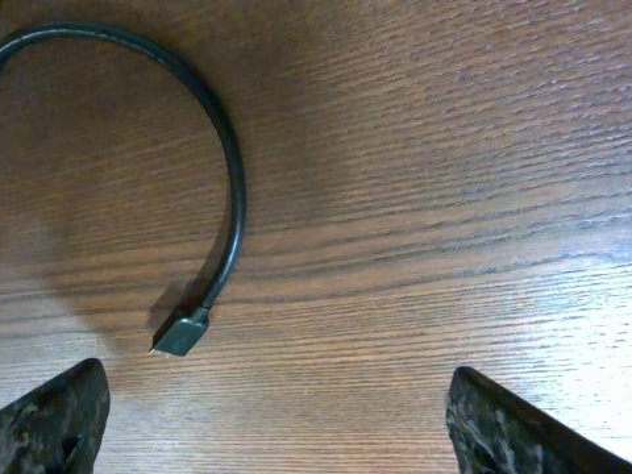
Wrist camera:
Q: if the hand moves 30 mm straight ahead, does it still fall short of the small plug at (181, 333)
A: yes
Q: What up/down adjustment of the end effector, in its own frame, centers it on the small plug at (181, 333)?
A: 40 mm down
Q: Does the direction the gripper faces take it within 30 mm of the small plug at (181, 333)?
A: no
